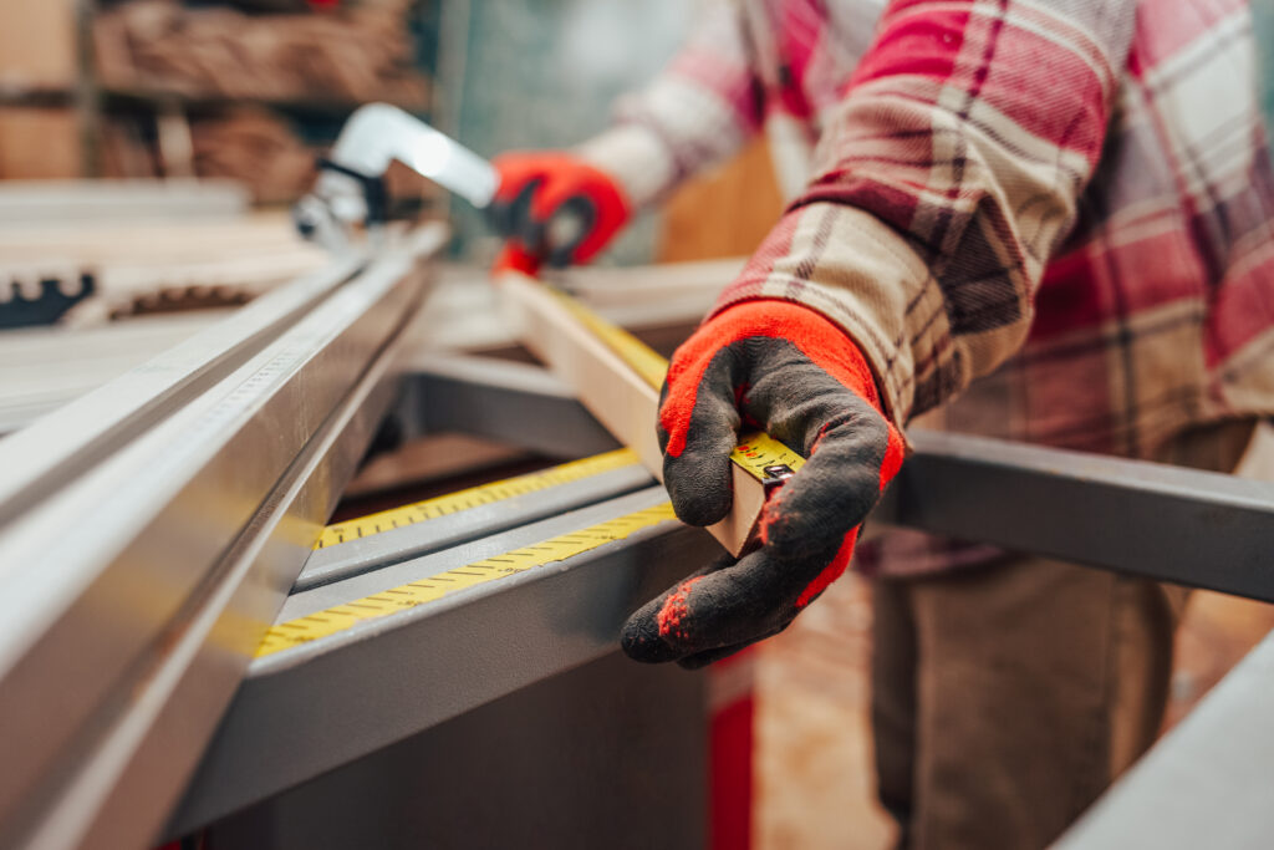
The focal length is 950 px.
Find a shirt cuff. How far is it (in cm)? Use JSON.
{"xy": [855, 290], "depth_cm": 44.8}
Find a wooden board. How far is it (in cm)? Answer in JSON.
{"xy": [615, 391], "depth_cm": 57.0}
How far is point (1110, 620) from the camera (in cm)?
72.6
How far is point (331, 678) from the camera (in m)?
0.34
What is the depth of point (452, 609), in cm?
36.6
